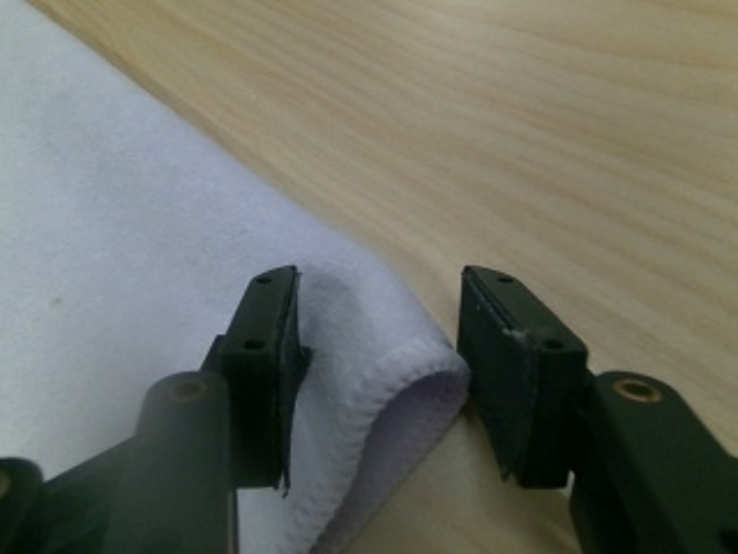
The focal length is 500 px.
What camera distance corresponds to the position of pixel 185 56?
0.587ft

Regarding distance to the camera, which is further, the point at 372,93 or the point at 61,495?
the point at 372,93

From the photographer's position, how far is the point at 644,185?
0.127 m

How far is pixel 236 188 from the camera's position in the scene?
0.436ft

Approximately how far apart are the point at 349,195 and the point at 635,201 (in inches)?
2.83

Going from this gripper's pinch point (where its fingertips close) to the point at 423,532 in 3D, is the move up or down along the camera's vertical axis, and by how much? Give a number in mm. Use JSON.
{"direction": "down", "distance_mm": 43}

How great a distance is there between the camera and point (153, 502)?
49mm

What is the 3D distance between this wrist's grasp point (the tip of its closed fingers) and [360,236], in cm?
2.9

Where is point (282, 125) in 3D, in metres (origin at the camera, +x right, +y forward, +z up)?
(-0.027, 0.156, 0.048)

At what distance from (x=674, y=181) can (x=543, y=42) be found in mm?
58

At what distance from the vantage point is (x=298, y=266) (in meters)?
0.108

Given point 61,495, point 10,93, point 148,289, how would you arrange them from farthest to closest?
1. point 10,93
2. point 148,289
3. point 61,495

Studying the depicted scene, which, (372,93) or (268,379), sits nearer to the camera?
(268,379)

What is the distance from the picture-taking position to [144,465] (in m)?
0.055

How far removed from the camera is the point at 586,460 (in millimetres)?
71

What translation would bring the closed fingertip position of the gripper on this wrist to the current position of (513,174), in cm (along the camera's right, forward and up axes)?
(3.7, 2.2, 3.6)

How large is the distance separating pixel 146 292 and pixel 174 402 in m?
0.071

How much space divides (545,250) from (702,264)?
0.033m

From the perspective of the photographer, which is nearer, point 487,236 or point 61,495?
point 61,495

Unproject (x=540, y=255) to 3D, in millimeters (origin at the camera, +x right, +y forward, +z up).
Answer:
(41, 124, 5)

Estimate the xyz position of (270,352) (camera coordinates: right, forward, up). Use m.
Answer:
(-0.014, 0.071, -0.011)

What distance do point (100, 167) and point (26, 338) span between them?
59 millimetres

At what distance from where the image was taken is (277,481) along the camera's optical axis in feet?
0.244

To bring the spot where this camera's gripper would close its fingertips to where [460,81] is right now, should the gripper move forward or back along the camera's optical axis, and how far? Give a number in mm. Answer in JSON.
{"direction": "forward", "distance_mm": 39}

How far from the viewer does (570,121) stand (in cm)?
13.9

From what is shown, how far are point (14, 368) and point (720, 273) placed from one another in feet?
0.567

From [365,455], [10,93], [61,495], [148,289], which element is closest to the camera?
[61,495]
